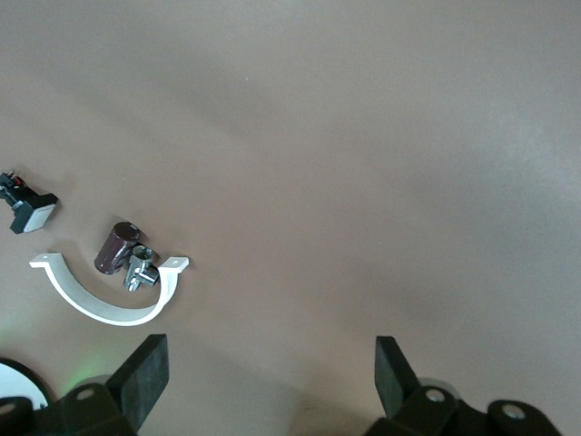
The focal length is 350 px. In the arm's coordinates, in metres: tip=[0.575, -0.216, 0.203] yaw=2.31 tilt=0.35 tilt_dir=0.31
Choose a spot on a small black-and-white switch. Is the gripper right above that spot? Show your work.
Small black-and-white switch: pixel (27, 204)
Spot straight below the gripper: (312, 202)
Error right in the image: about -0.308 m
Error up in the image: about -0.004 m
Image right, in the arm's axes = (cos(yaw), sin(yaw)) = (cos(2.31), sin(2.31)) = (-0.674, 0.739)
Image up, in the arm's axes = (-sin(yaw), cos(yaw)) = (-0.739, -0.674)
Move = error right * image right + error up * image up = -0.308 * (-0.674, 0.739) + (-0.004) * (-0.739, -0.674) = (0.211, -0.225) m
Target = tip + move = (0.575, -0.216) + (0.211, -0.225) = (0.786, -0.441) m
Length of the move = sqrt(0.211^2 + (-0.225)^2) = 0.308 m
Lined up (within 0.02 m)? 0.308 >= 0.02, so no
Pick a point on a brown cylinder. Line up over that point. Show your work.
Brown cylinder: pixel (117, 246)
Spot straight below the gripper: (312, 202)
Error right in the image: about -0.212 m
Error up in the image: about -0.050 m
Image right, in the arm's axes = (cos(yaw), sin(yaw)) = (cos(2.31), sin(2.31)) = (-0.674, 0.739)
Image up, in the arm's axes = (-sin(yaw), cos(yaw)) = (-0.739, -0.674)
Move = error right * image right + error up * image up = -0.212 * (-0.674, 0.739) + (-0.050) * (-0.739, -0.674) = (0.180, -0.123) m
Target = tip + move = (0.575, -0.216) + (0.180, -0.123) = (0.755, -0.339) m
Length of the move = sqrt(0.180^2 + (-0.123)^2) = 0.218 m
Already lined up (within 0.02 m)? 0.218 >= 0.02, so no
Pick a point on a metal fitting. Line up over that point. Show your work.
Metal fitting: pixel (138, 270)
Spot straight below the gripper: (312, 202)
Error right in the image: about -0.199 m
Error up in the image: about -0.084 m
Image right, in the arm's axes = (cos(yaw), sin(yaw)) = (cos(2.31), sin(2.31)) = (-0.674, 0.739)
Image up, in the arm's axes = (-sin(yaw), cos(yaw)) = (-0.739, -0.674)
Move = error right * image right + error up * image up = -0.199 * (-0.674, 0.739) + (-0.084) * (-0.739, -0.674) = (0.196, -0.090) m
Target = tip + move = (0.575, -0.216) + (0.196, -0.090) = (0.771, -0.306) m
Length of the move = sqrt(0.196^2 + (-0.090)^2) = 0.216 m
Already lined up (within 0.02 m)? 0.216 >= 0.02, so no
